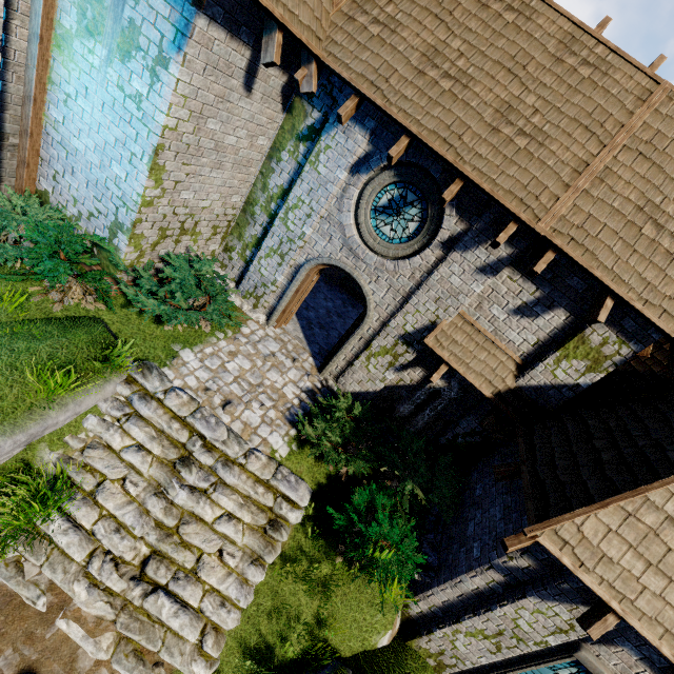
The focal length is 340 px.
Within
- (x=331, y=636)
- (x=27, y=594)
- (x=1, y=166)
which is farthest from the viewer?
(x=1, y=166)

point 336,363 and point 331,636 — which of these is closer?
point 331,636

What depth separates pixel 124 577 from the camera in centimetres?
558

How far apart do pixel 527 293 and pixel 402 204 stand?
3.24m

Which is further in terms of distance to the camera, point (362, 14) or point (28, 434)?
point (362, 14)

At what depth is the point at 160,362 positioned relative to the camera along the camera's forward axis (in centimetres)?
724

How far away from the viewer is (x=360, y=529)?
6.68 meters

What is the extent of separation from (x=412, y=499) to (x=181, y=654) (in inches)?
193

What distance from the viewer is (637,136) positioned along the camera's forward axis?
6238 millimetres

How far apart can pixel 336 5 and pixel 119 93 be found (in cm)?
452

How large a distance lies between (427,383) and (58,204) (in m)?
9.23

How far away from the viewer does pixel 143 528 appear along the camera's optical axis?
5875mm

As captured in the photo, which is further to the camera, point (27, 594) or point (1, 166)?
point (1, 166)

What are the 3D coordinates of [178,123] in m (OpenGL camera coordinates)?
(-2.75, 3.70, -5.85)

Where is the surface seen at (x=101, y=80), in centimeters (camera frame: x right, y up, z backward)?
(-408, 445, -584)

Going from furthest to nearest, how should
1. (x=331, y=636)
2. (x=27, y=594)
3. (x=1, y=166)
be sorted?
1. (x=1, y=166)
2. (x=331, y=636)
3. (x=27, y=594)

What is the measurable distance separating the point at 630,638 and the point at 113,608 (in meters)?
8.12

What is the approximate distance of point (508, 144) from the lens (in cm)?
631

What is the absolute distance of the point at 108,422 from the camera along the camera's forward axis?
638 centimetres

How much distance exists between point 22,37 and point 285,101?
4631 mm

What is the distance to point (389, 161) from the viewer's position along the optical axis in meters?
6.68

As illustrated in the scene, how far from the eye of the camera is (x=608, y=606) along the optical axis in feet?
15.8

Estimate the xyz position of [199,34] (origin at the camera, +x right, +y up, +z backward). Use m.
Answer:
(-2.07, 4.57, -5.09)
